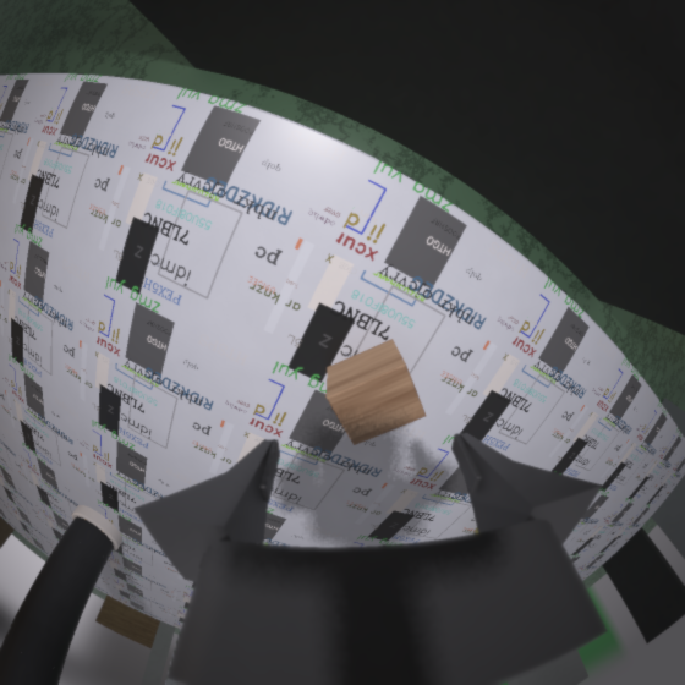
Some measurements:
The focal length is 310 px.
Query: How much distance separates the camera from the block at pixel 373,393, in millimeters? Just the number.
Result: 182
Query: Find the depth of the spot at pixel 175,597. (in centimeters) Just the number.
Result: 39.1
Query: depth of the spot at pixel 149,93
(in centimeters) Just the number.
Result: 14.7
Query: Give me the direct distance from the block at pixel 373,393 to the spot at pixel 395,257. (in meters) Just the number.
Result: 0.092
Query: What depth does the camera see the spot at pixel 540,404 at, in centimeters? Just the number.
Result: 24.6
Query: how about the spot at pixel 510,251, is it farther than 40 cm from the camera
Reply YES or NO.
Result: NO
